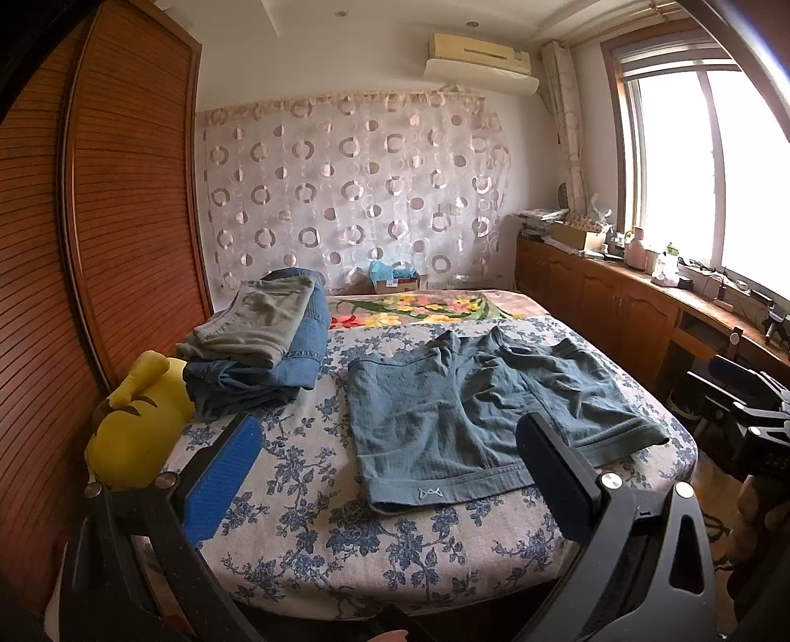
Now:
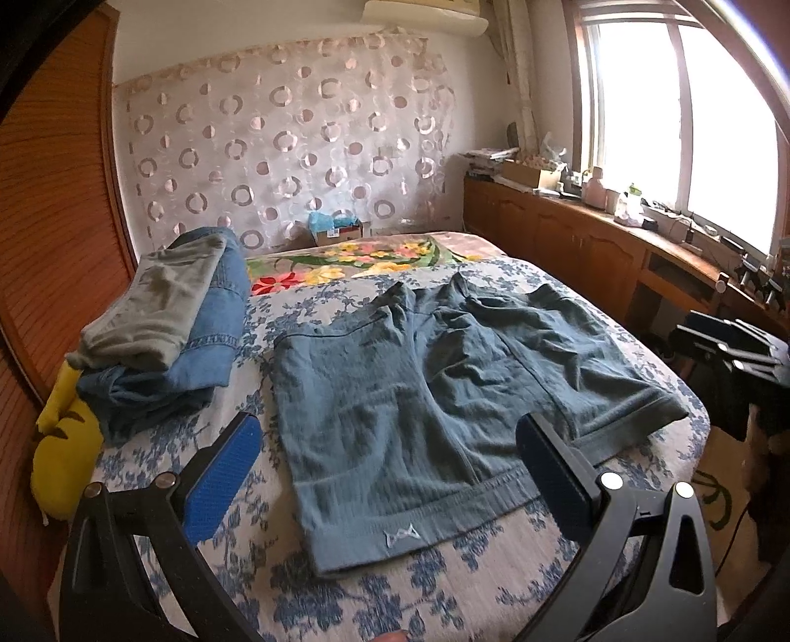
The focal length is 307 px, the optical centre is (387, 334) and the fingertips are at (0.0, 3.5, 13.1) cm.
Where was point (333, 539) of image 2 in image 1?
[384, 486]
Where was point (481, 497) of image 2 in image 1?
[490, 477]
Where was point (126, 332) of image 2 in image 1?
[237, 336]
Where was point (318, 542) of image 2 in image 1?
[374, 485]
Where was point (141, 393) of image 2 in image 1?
[245, 383]
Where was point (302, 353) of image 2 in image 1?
[371, 374]
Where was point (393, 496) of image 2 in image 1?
[428, 469]
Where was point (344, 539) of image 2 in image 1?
[392, 487]
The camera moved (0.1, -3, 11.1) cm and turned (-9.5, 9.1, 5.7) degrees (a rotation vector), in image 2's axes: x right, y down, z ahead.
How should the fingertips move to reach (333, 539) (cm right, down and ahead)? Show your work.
Match in image 1: (384, 486)
Lens distortion: too large to triangulate
Depth by eye ≈ 15.4 cm
Right of the camera ≈ -3.3 cm
Down from the camera ≈ 12.4 cm
Offset = (right, down, depth) − fingertips = (-3.3, 12.4, 15.4) − (0.0, 3.5, 13.1) = (-3.3, 8.9, 2.3) cm
Between the fingers? no
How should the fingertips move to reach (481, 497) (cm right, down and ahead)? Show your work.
Match in image 1: (490, 477)
Lens distortion: noticeable, but triangulation still works here
With the camera's turn undone = (490, 477) rotated by (9.5, -9.1, -5.7) degrees = (444, 407)
Shift in y = 407 − 497 = -90 px
Pixels from centre = 407 − 334 = 73 px
Depth = (focal length × move down − pixels from centre × move ahead) ÷ shift = (307 × (-3) − 73 × 11.1) ÷ (-90) = (-921 − 810.3) ÷ (-90) = -1731.3 ÷ (-90) = 19.2 cm
Right of the camera ≈ 6.8 cm
Down from the camera ≈ 11.7 cm
Offset = (right, down, depth) − fingertips = (6.8, 11.7, 19.2) − (0.0, 3.5, 13.1) = (6.8, 8.2, 6.1) cm
Between the fingers? no
